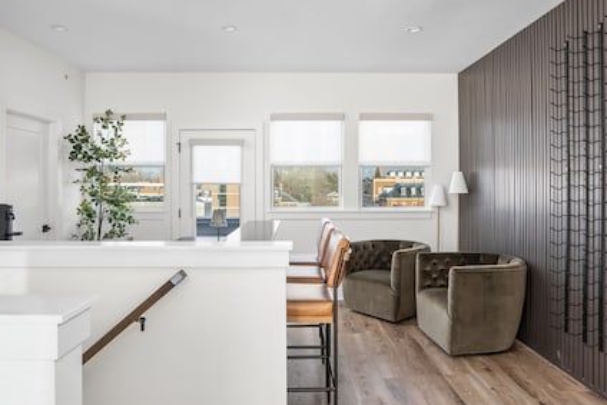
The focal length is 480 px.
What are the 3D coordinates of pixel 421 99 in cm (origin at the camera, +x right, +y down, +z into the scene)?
(135, -118, 544)

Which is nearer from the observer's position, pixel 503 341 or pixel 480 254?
pixel 503 341

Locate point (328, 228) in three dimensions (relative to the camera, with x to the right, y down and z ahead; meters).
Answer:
(0.16, 0.16, 3.10)

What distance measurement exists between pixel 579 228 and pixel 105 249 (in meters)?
2.92

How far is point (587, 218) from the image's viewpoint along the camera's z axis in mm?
3119

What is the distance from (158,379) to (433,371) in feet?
6.67

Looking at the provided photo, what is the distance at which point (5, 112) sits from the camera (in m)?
3.97

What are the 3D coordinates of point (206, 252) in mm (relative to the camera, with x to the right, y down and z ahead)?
(-431, 221, 2173)

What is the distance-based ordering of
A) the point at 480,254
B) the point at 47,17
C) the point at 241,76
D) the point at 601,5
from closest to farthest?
the point at 601,5
the point at 47,17
the point at 480,254
the point at 241,76

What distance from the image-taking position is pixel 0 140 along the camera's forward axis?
3950 mm

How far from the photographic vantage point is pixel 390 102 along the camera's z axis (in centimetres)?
543

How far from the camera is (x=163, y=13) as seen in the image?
3560 mm

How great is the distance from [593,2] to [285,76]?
124 inches

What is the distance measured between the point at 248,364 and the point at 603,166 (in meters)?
2.39

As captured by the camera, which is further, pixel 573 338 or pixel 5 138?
pixel 5 138

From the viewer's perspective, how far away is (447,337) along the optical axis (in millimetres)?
3732

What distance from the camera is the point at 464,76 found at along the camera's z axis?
5246mm

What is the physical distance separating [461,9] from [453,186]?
2102 mm

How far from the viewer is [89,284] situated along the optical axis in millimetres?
2156

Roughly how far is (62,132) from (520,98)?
4.39m

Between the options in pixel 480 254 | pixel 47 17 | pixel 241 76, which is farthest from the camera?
pixel 241 76

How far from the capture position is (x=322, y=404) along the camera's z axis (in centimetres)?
296

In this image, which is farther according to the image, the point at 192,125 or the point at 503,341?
the point at 192,125
